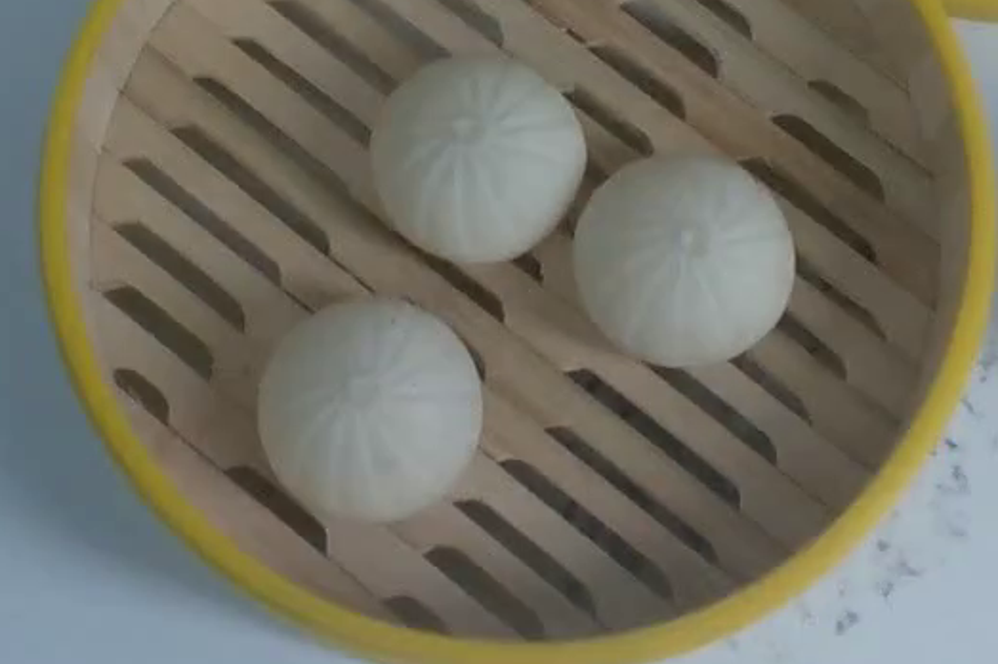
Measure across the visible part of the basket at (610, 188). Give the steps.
True size ~ 21.7 cm
Edges: (67, 362), (967, 75)
Apparent size = sqrt((967 - 67)**2 + (362 - 75)**2) = 945 px
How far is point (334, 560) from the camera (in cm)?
40.2
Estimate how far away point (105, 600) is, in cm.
44.0
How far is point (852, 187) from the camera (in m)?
0.43
